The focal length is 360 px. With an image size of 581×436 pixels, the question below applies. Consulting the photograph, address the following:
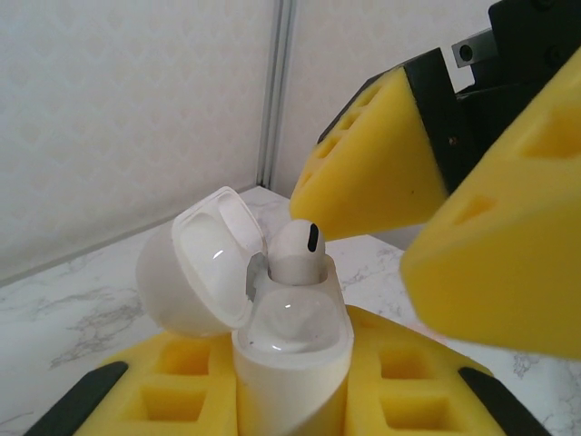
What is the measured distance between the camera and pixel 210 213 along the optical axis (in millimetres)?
81

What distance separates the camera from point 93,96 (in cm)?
50.9

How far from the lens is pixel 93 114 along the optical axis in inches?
20.47

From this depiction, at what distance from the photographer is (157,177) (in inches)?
26.19

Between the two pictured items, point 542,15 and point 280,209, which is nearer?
point 542,15

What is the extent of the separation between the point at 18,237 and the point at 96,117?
0.671 feet

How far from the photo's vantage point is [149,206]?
2.223 ft

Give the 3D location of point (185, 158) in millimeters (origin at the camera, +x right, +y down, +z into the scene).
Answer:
(-202, -117, 704)

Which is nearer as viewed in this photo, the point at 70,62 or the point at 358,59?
the point at 70,62

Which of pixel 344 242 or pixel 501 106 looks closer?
pixel 501 106

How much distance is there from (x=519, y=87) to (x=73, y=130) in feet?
1.817

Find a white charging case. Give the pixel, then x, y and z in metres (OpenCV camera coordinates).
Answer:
[290,364], at (0.000, 0.022, 0.053)

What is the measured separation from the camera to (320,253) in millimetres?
88

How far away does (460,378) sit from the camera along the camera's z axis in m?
0.060

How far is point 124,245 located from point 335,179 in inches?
22.08

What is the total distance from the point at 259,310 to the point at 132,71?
57.9 cm

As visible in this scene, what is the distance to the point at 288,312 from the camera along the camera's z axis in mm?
68

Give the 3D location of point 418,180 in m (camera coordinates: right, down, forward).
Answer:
(0.047, -0.013, 0.126)
